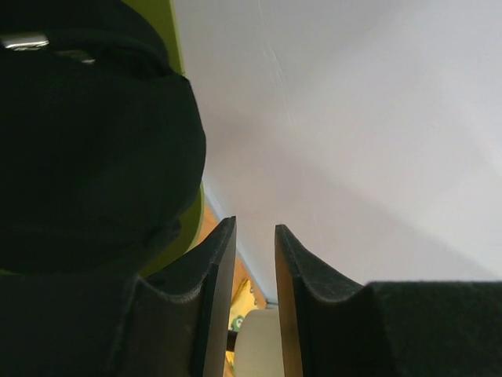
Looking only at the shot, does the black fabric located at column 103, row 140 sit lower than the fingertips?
No
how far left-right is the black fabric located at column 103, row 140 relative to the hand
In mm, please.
Left: 93 millimeters
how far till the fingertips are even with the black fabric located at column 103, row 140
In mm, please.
59 millimeters
